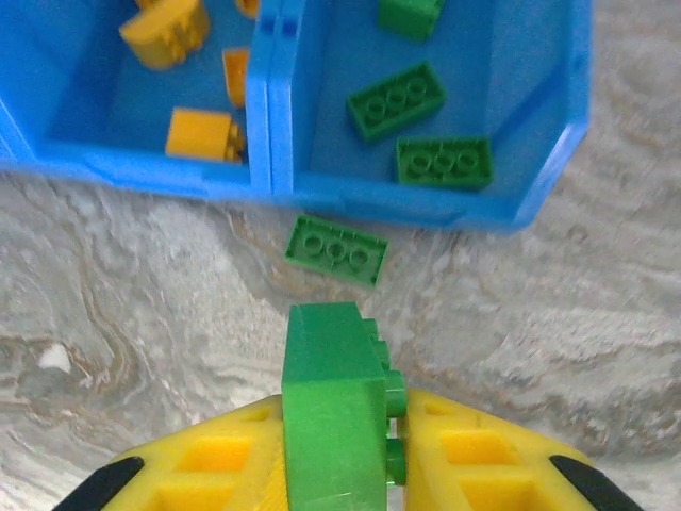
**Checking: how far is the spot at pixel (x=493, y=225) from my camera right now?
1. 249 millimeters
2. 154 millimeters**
1

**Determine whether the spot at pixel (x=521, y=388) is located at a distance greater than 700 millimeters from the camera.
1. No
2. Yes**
1

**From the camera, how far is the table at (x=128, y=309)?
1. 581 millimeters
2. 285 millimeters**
2

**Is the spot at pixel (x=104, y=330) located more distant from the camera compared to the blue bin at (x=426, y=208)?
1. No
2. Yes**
2

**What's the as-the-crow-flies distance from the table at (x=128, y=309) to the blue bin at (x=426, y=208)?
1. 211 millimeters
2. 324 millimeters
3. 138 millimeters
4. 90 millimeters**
1

